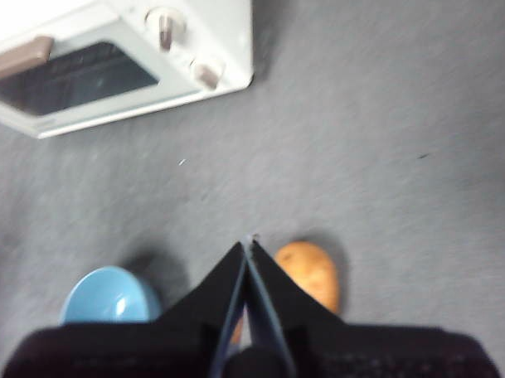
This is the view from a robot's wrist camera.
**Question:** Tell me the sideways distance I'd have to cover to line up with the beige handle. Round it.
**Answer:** Should be 8 inches to the left.

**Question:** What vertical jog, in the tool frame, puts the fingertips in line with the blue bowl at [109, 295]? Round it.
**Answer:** The gripper should go 9 inches down.

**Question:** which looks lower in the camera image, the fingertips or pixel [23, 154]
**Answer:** In the camera image, the fingertips appear lower than pixel [23, 154].

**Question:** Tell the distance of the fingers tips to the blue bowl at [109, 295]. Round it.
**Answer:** That's about 15 inches.

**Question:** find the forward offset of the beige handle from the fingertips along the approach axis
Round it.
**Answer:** 11 inches from the fingertips.

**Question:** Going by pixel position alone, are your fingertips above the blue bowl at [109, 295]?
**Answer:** Yes.

